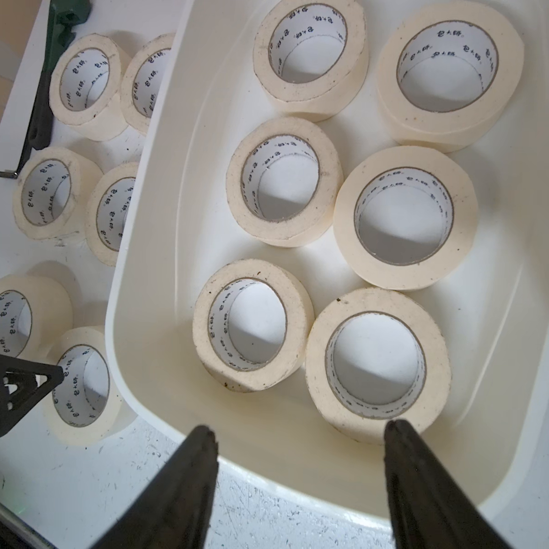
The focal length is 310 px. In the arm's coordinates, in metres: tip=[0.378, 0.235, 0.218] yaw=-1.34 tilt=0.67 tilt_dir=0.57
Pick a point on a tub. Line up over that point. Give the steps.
Tub: pixel (376, 366)
Spot straight below the gripper: (349, 364)
Offset right in the picture ≈ 0.025 m
Offset up in the picture ≈ -0.001 m
Picture right, in the arm's axes = (cos(yaw), sin(yaw)) = (cos(-1.34), sin(-1.34)) = (0.229, -0.973)
Picture up, in the arm's axes = (-sin(yaw), cos(yaw)) = (0.973, 0.229)
Move = offset right × picture right + offset up × picture up = 0.025 × (0.229, -0.973) + (-0.001) × (0.973, 0.229) = (0.005, -0.025) m
Target = tip + move = (0.378, 0.235) + (0.005, -0.025) = (0.383, 0.210) m
Length of the move = √(0.005² + (-0.025)²) = 0.025 m
Lined up to begin with (within 0.02 m)? 0.025 ≥ 0.02, so no
